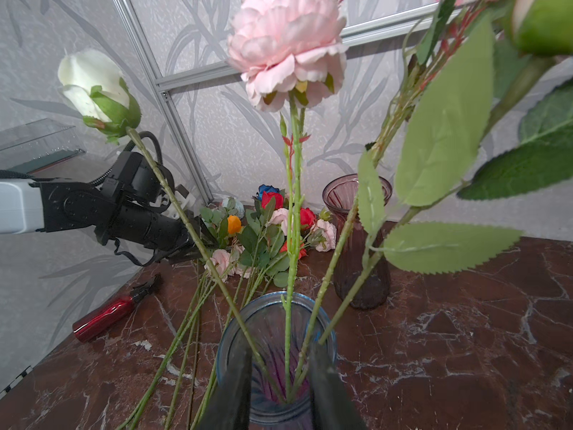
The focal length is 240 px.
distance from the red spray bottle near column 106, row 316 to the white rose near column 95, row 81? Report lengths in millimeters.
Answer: ~527 mm
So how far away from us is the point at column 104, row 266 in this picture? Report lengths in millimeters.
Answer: ~681 mm
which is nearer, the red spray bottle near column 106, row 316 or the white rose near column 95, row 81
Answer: the white rose
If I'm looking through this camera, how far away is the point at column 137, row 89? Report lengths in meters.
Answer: ~0.709 m
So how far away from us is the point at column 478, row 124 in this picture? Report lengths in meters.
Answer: ~0.095 m
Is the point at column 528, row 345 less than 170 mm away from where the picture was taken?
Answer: no
